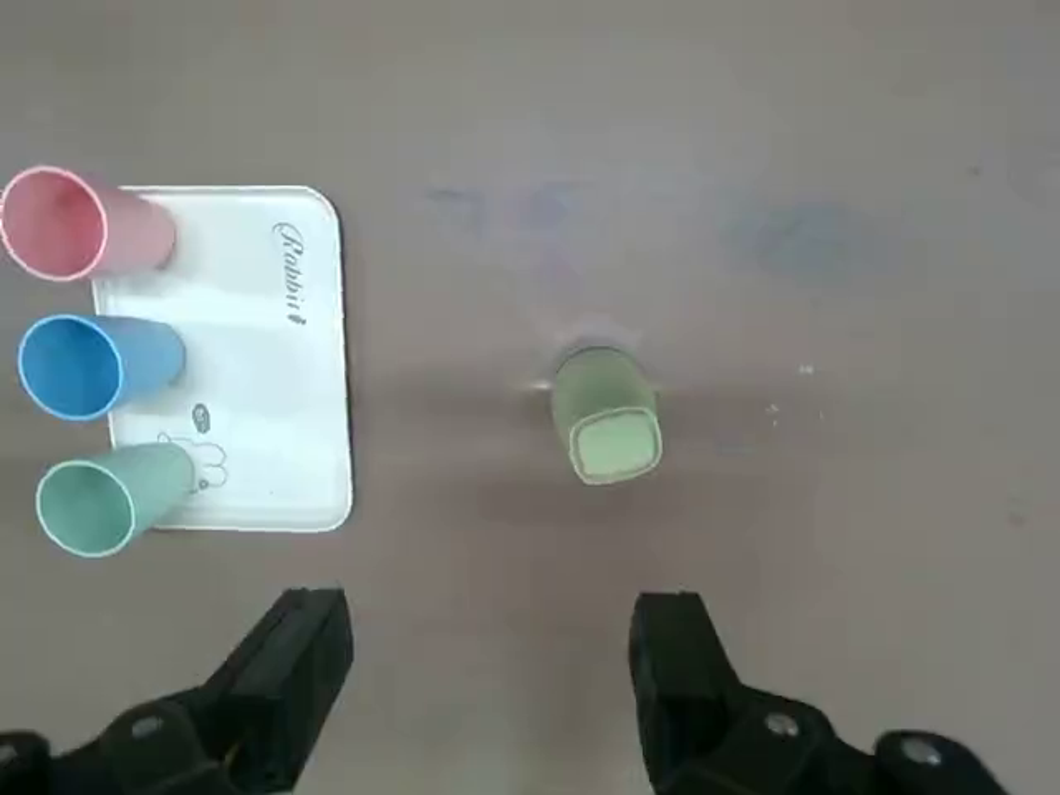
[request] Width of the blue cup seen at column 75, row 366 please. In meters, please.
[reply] ~0.08 m
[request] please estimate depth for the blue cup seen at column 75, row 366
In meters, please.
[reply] ~0.51 m
